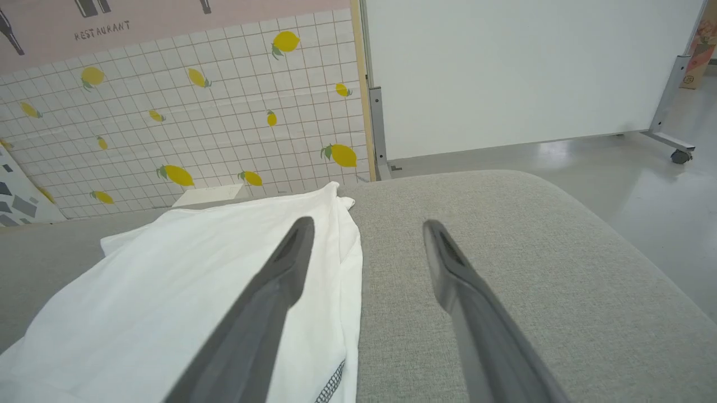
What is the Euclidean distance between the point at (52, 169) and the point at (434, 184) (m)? About 1.357 meters.
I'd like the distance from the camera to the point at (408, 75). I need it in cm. About 95.9 centimeters.
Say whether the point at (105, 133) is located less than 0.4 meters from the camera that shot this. No.
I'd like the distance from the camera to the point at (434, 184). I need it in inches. About 17.0 inches.
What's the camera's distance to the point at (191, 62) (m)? About 0.782 meters.
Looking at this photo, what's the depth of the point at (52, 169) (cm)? About 96.1 centimeters.
